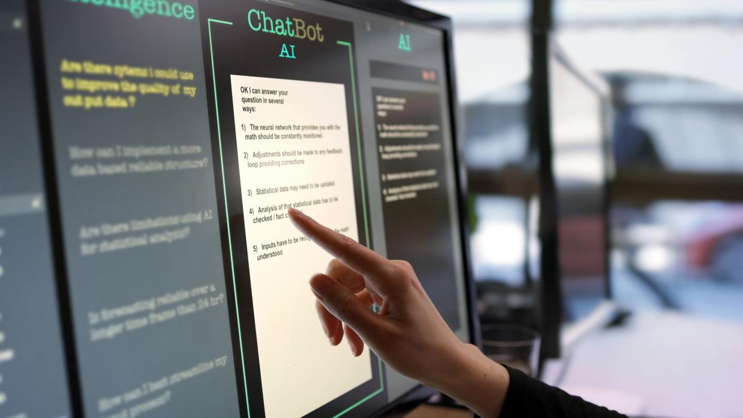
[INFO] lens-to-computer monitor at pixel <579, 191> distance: 86.1 cm
